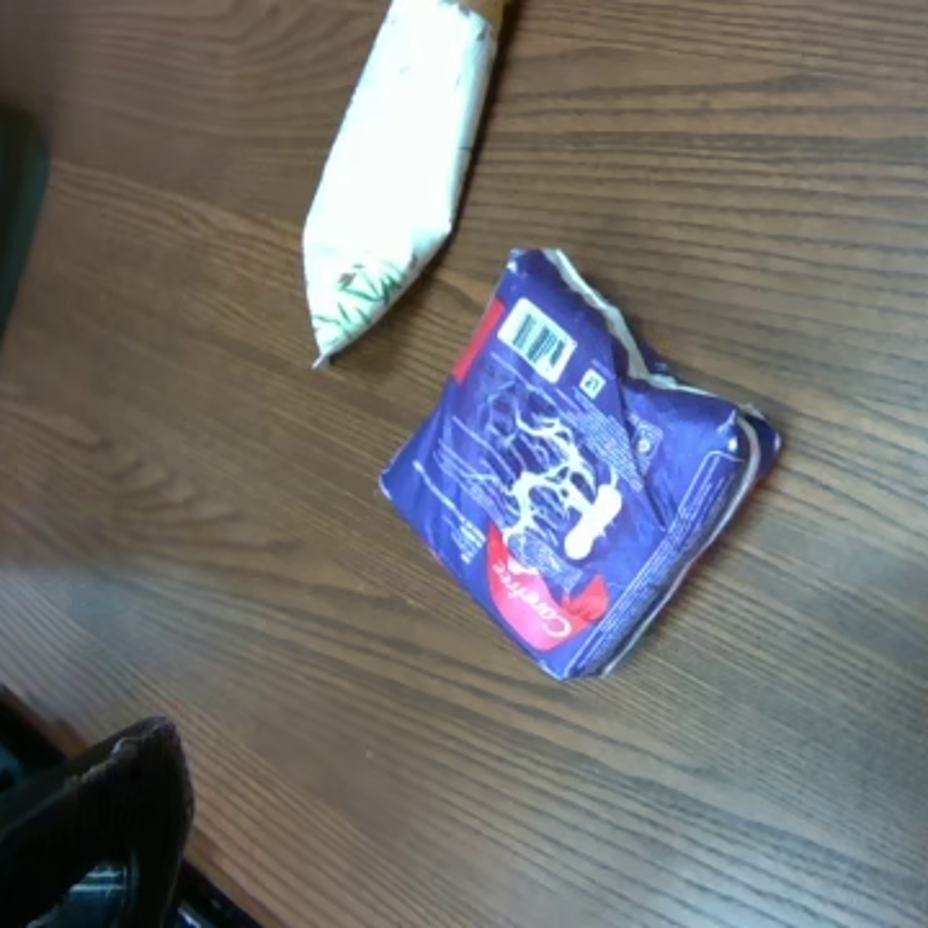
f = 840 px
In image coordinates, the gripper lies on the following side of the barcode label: right.
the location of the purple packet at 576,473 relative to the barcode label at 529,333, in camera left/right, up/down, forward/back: 1.8 cm to the right, 5.4 cm down and 1.3 cm back
